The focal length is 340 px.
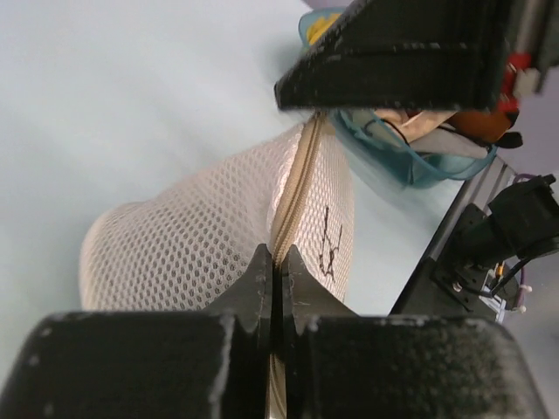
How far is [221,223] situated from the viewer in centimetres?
17.0

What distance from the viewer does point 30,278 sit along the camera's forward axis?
0.27 metres

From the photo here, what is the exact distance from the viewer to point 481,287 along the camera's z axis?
0.46m

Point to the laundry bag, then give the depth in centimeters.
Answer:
(188,245), 17.5 centimeters

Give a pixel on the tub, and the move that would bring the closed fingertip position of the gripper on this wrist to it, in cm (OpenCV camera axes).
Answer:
(397, 170), offset (18.4, -7.3, 37.6)

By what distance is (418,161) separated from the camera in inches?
18.32

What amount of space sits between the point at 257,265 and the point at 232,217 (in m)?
0.05

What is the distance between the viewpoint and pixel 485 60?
0.415 ft

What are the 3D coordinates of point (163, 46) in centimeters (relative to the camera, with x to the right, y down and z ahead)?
(-16.2, -22.4, 48.0)

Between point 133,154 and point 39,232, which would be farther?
point 133,154

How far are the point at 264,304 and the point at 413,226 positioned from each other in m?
0.45

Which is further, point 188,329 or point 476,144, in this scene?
point 476,144

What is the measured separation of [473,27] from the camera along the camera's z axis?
0.417 ft

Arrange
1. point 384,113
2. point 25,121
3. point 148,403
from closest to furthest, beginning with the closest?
point 148,403
point 25,121
point 384,113

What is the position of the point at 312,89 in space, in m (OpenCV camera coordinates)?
(0.014, -0.050, 0.146)

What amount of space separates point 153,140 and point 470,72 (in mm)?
335

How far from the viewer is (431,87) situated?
0.444 ft

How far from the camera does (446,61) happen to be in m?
0.13

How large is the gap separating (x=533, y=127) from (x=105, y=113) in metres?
0.72
